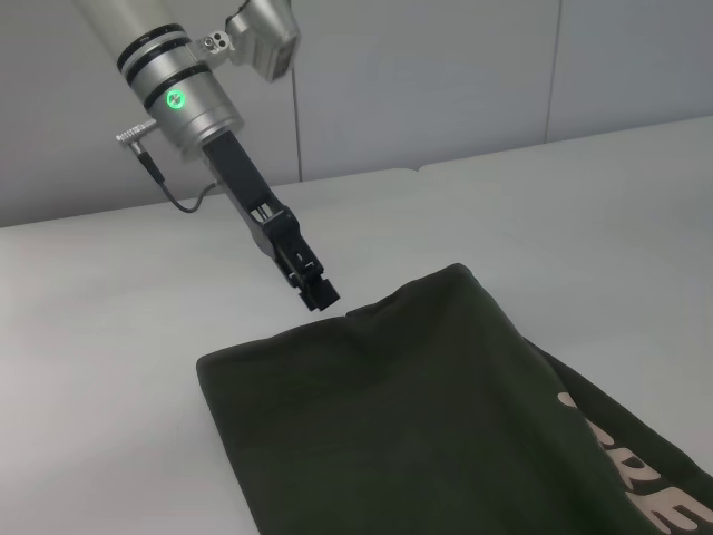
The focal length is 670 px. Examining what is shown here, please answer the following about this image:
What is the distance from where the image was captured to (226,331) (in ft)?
1.922

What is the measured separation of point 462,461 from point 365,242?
340 millimetres

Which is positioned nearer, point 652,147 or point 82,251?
point 82,251

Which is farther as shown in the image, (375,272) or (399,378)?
(375,272)

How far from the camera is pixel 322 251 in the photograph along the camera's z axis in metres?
0.721

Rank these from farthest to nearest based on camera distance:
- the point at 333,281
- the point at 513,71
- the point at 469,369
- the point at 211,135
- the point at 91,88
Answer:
the point at 513,71, the point at 91,88, the point at 333,281, the point at 469,369, the point at 211,135

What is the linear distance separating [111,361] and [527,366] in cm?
33.3

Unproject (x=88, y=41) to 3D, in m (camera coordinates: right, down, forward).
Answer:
(-0.308, -0.255, 0.764)

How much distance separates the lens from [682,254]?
0.690 meters

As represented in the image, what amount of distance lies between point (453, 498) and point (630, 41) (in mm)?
824

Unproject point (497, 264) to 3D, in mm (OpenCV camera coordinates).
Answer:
(135, -5, 681)

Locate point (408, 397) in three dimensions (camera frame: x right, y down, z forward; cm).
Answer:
(3.3, 9.4, 49.8)

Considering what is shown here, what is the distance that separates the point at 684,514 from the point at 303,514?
0.733 feet

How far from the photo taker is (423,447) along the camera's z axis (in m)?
0.453

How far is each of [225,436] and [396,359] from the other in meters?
0.146

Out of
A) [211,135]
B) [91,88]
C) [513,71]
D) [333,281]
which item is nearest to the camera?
[211,135]

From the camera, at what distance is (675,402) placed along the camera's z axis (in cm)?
48.6

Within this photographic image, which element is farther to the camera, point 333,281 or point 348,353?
point 333,281

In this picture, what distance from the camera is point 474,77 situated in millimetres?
940

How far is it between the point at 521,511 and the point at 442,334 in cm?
18.3

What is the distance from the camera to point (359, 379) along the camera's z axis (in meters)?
0.517

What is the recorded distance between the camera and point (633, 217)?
773 mm

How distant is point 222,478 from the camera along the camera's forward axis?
43.4 cm
